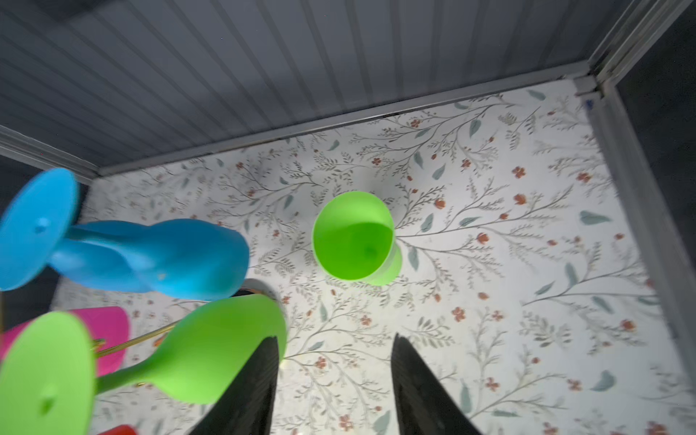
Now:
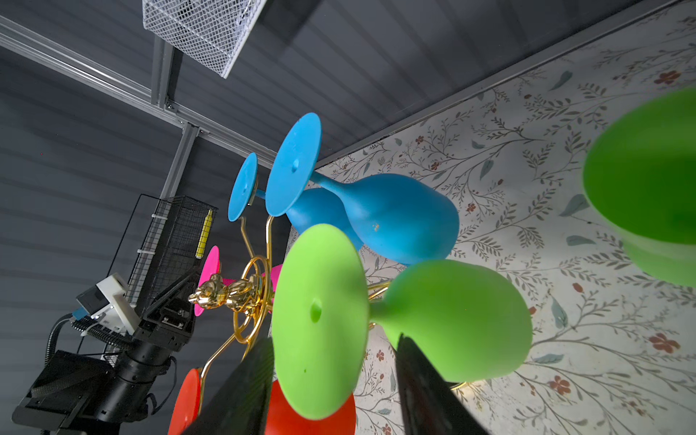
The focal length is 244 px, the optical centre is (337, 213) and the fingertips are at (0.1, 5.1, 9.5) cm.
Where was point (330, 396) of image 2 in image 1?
out of view
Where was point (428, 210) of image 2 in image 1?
[220, 251]
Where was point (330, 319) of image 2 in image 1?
[64, 406]
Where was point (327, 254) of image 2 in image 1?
[60, 342]
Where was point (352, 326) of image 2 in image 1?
[76, 414]
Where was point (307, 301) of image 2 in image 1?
[35, 396]
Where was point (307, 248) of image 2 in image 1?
[39, 337]
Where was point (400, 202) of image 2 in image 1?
[190, 248]
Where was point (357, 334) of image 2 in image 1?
[79, 422]
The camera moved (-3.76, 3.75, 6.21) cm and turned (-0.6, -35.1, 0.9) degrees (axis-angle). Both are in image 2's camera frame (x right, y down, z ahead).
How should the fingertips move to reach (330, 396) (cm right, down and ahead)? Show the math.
Match in image 1: out of view, so can't triangulate
Estimated depth ≈ 8.8 cm
Right of the camera ≈ -0.3 cm
Down from the camera ≈ 6.1 cm
Offset = (right, down, depth) - fingertips = (-0.3, 6.1, 8.8) - (0.1, 5.1, 9.5) = (-0.4, 1.0, -0.7) cm
Between the fingers? yes
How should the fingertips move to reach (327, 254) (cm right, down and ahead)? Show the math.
Match in image 1: (60, 342)
Lens distortion: small
Without the rotation = (60, 342) rotated by (0.6, 35.1, -0.9) degrees = (280, 300)
Disparity in x = 280 - 327 = -47 px
Pixels from centre = 280 - 337 = -57 px
Depth = (focal length × move right - pixels from centre × move ahead) / disparity = (244 × (-3.76) - (-57) × 6.21) / (-47) = (-917.44 - (-353.97)) / (-47) = -563.47 / (-47) = 12.0 cm
Right of the camera = (x - centre x) × depth / focal length = (327 - 337) × 12.0 / 244 = -0.5 cm
Down from the camera = (y - centre y) × depth / focal length = (254 - 213) × 12.0 / 244 = 2.0 cm
Offset = (right, down, depth) - fingertips = (-0.5, 2.0, 12.0) - (0.1, 5.1, 9.5) = (-0.6, -3.1, 2.5) cm
Between the fingers? no
